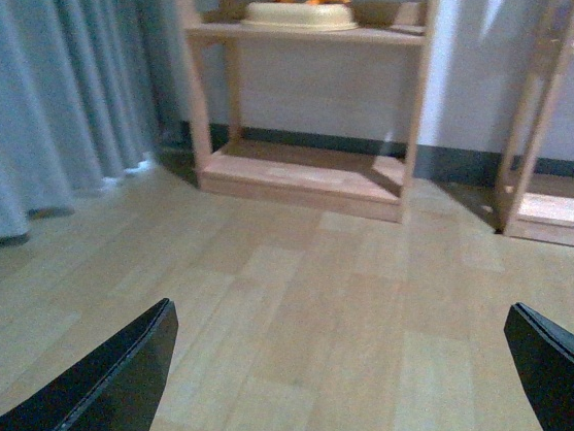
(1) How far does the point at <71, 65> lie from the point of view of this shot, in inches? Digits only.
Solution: 42.9
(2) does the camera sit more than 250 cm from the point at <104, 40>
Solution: no
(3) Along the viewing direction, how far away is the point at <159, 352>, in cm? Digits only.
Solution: 8.8
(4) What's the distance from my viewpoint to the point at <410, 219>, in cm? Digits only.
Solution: 112.6
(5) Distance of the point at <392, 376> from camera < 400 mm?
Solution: no
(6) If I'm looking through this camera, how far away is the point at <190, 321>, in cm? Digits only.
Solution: 79.3
